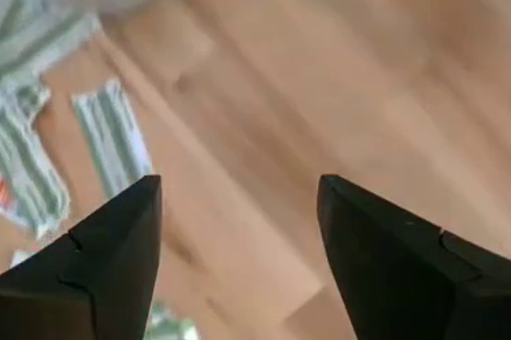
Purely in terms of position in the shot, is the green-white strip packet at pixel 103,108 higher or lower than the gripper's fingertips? Higher.
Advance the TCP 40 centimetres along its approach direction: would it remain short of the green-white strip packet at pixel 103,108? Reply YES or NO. NO.
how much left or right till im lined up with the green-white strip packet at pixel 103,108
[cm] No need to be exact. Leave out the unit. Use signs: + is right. -7
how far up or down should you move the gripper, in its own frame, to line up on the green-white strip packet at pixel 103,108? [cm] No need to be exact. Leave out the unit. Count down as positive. 4
